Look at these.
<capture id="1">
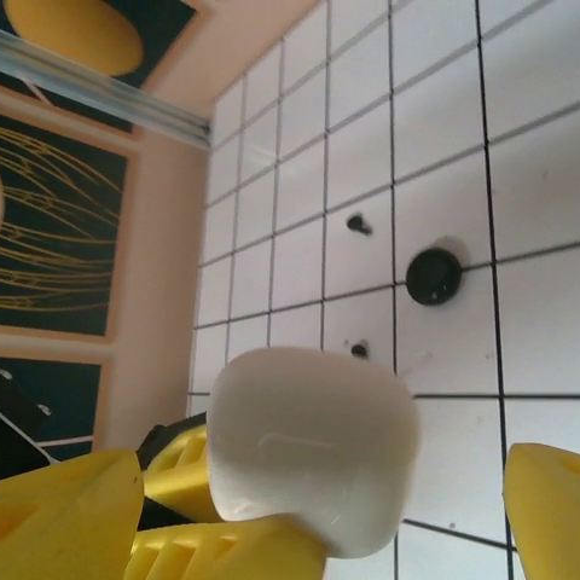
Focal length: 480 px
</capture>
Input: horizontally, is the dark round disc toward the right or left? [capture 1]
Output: Right
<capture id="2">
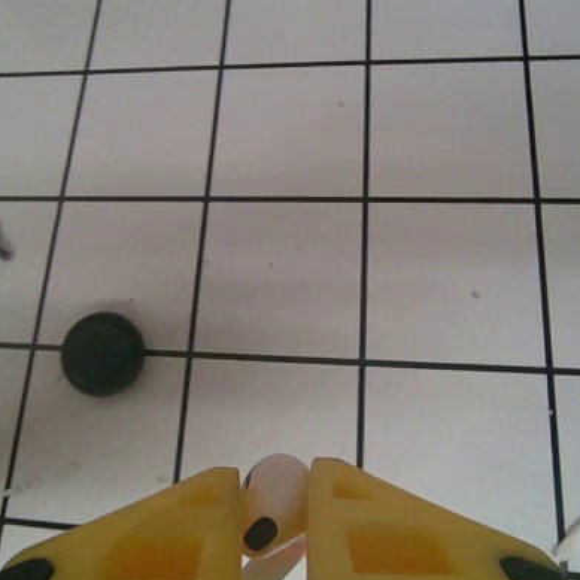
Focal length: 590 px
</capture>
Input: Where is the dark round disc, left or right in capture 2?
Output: Left
